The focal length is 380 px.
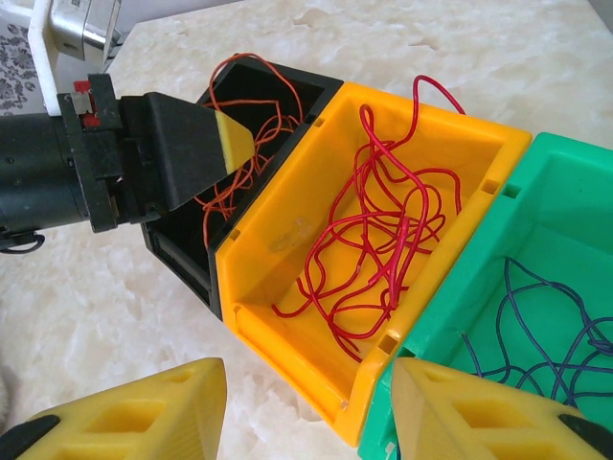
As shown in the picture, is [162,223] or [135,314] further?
[135,314]

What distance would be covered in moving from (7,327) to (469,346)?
0.489m

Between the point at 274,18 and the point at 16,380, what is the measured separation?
491 millimetres

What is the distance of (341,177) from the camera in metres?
0.273

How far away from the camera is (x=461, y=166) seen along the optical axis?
22.4 centimetres

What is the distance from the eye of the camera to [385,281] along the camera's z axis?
25.6 centimetres

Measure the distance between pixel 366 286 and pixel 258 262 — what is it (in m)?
0.077

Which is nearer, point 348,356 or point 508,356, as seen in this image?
point 508,356

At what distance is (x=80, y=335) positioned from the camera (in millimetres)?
371

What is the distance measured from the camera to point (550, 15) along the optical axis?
0.293 metres

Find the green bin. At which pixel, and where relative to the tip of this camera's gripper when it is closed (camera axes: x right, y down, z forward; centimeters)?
[565,182], offset (12.2, -6.0, 8.3)

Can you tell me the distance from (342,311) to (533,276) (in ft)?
0.391

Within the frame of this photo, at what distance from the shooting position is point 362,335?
0.759 feet

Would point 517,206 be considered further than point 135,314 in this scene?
No

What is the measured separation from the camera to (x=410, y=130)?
22.1 centimetres

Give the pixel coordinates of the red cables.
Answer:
(374, 230)

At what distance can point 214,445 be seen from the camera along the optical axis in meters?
0.083

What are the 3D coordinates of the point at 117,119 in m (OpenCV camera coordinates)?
(-0.084, -0.051, 0.166)

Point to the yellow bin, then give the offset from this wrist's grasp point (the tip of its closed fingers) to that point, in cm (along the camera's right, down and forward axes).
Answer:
(287, 230), offset (-1.3, -3.8, 15.7)

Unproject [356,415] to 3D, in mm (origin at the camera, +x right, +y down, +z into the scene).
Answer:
(25, 89, 184)
